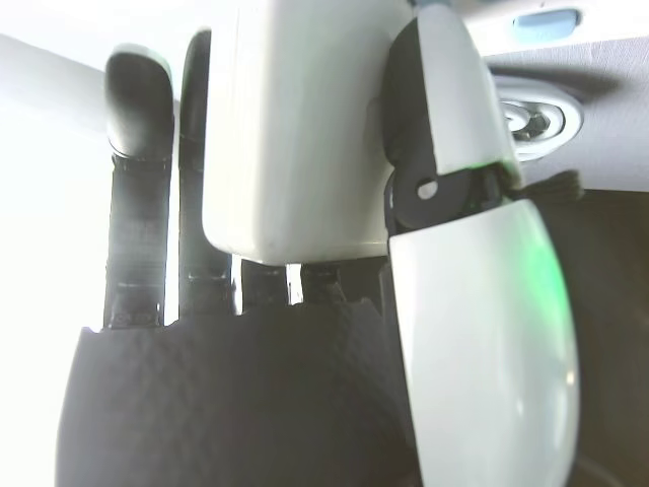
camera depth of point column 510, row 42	10 centimetres
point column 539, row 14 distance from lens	9 centimetres
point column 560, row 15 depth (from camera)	9 centimetres
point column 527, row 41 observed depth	10 centimetres
